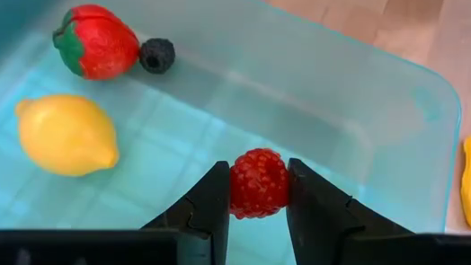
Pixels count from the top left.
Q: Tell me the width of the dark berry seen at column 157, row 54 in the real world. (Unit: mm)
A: 23 millimetres
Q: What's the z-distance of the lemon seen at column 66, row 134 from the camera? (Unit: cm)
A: 14.5 centimetres
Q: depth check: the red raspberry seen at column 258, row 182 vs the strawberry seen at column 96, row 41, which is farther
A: the strawberry
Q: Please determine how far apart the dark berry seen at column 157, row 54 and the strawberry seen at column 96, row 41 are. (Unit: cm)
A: 3.7 centimetres
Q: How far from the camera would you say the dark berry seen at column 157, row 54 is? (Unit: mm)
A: 189 millimetres
